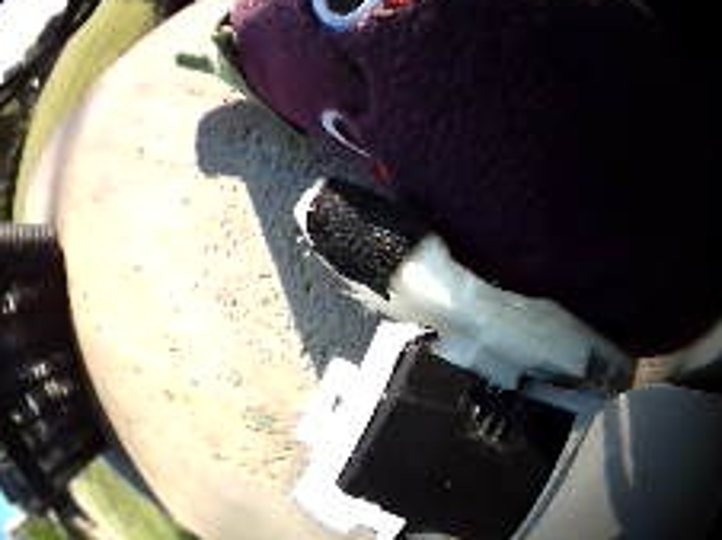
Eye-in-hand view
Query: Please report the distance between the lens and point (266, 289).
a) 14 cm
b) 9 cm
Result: b)
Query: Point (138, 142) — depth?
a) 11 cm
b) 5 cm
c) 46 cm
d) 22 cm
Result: a)
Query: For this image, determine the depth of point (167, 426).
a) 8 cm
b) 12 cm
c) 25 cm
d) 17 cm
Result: b)
